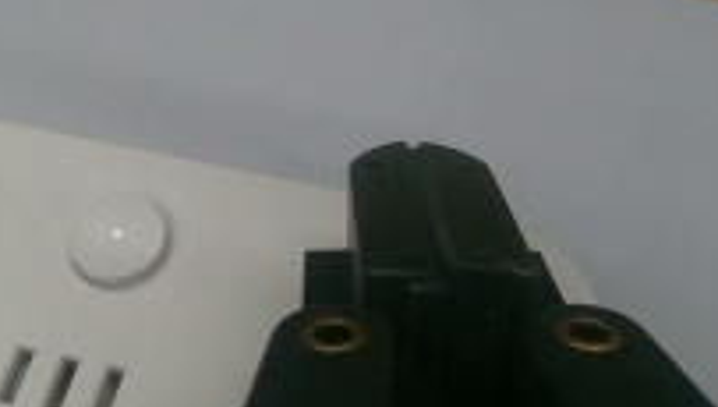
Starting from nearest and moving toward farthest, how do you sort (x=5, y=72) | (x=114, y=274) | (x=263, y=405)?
1. (x=263, y=405)
2. (x=114, y=274)
3. (x=5, y=72)

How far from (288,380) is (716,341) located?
11.4 cm

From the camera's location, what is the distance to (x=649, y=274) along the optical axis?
0.157 m

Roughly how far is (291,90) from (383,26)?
1.15 inches

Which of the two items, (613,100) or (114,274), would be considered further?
(613,100)

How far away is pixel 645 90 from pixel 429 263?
0.401ft

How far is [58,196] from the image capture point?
11.1 centimetres

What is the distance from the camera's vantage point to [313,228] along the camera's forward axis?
112mm

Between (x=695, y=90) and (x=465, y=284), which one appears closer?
(x=465, y=284)

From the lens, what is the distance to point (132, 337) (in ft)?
0.328

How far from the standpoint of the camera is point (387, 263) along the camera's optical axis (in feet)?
0.250

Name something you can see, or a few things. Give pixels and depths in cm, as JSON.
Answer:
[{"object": "round button", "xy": [118, 238], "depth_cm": 10.6}]

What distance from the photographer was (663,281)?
157 millimetres

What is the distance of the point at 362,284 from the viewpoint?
7.6cm

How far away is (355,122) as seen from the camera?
0.167 m

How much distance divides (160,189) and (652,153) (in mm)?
111

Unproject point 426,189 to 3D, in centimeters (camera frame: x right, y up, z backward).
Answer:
(0.8, 0.2, -9.0)

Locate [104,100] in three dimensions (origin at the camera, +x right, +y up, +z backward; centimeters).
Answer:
(-5.5, 2.2, -16.2)
